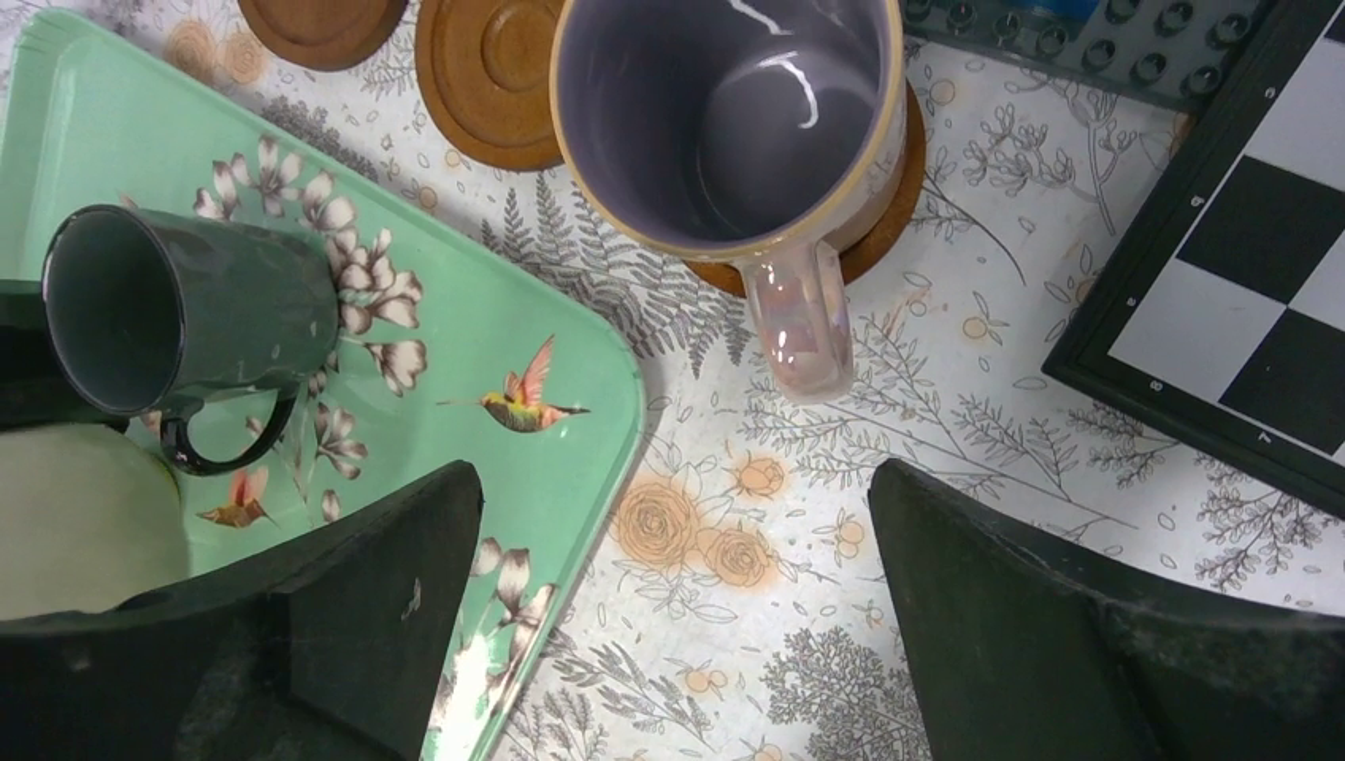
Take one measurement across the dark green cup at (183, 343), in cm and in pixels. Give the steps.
Real size ~ 10.7 cm
Edge pixels: (166, 455), (203, 219)
Size in pixels = sqrt((203 - 166)**2 + (455 - 219)**2) = 239 px
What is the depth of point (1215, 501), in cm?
24.4
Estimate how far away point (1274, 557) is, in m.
0.240
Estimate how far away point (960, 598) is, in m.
0.102
